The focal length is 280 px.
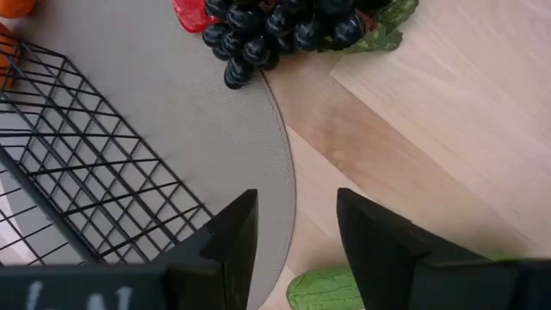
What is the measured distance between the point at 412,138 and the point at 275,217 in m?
0.12

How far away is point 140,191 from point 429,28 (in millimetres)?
251

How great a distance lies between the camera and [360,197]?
9.2 cm

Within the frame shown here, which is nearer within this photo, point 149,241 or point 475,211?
point 475,211

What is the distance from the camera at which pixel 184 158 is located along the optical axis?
24.9 cm

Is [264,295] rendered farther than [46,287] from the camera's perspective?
Yes

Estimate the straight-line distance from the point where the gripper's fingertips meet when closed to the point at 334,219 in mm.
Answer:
121

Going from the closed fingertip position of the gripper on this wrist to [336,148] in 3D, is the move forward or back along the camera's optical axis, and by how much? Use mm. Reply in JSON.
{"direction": "forward", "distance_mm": 100}

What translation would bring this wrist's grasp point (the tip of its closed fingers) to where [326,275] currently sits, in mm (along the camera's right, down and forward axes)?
(29, 67, 84)

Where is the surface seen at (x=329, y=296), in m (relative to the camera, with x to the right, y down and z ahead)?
(0.040, 0.096, 0.185)

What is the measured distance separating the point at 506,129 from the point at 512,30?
59 mm

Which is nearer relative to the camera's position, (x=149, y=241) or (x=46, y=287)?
(x=46, y=287)

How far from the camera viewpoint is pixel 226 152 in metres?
0.24

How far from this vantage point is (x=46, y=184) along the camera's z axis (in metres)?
0.31

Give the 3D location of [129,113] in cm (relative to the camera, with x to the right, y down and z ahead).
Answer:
(-13.3, -3.9, 25.8)

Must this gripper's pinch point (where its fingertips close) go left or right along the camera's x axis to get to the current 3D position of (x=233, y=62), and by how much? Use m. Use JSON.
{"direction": "left", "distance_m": 0.036}

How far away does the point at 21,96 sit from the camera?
297 millimetres

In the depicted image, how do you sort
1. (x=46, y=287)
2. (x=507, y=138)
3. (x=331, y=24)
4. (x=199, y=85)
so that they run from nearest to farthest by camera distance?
1. (x=46, y=287)
2. (x=331, y=24)
3. (x=507, y=138)
4. (x=199, y=85)

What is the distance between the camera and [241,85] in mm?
208

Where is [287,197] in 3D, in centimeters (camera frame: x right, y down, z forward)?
(1.4, 3.5, 22.7)

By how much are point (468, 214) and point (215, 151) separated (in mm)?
196

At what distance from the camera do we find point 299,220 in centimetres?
22.8

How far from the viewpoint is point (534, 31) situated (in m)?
0.16

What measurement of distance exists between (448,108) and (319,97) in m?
0.09

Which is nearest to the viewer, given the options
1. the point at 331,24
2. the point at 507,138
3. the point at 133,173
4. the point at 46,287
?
the point at 46,287

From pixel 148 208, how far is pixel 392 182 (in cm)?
22.0

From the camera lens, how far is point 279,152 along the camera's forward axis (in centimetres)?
22.4
